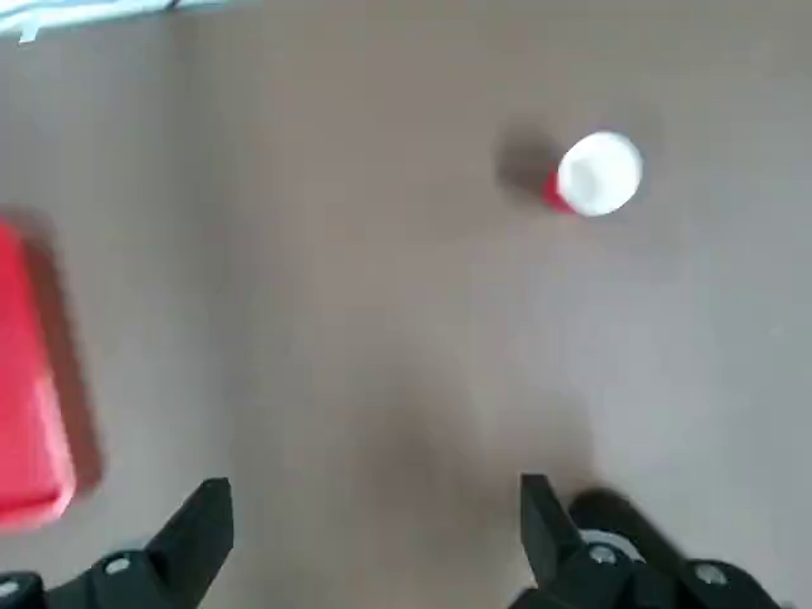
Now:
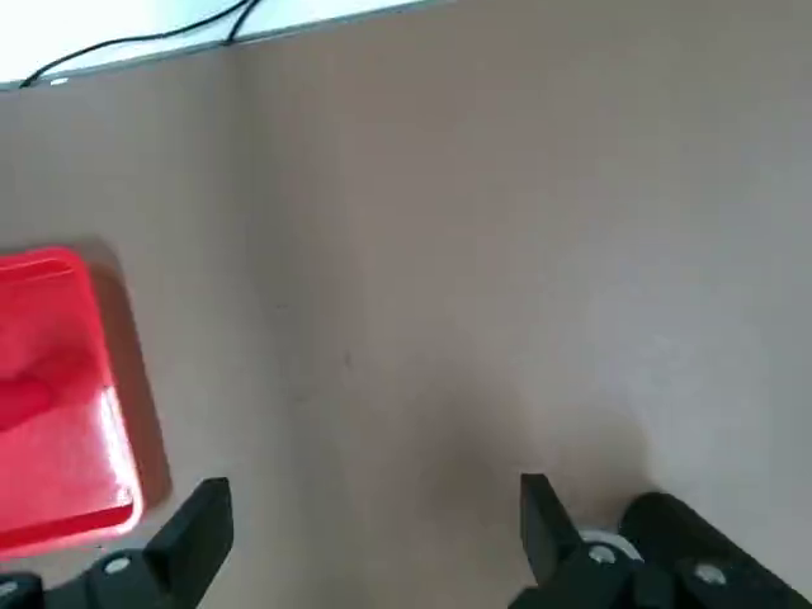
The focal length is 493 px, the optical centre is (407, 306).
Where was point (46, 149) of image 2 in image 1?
out of view
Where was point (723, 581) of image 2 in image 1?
on the gripper
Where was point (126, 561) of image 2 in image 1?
on the gripper
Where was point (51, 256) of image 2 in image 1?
out of view
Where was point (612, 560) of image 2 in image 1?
on the gripper
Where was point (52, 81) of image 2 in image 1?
out of view
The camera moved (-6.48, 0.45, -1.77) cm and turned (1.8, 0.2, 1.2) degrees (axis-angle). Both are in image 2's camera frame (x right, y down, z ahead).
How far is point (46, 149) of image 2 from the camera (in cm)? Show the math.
In image 1: out of view, so can't triangulate
Depth ≈ 56.2 cm
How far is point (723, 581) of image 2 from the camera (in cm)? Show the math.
In image 1: it moves with the camera, so can't triangulate
Depth ≈ 8.6 cm
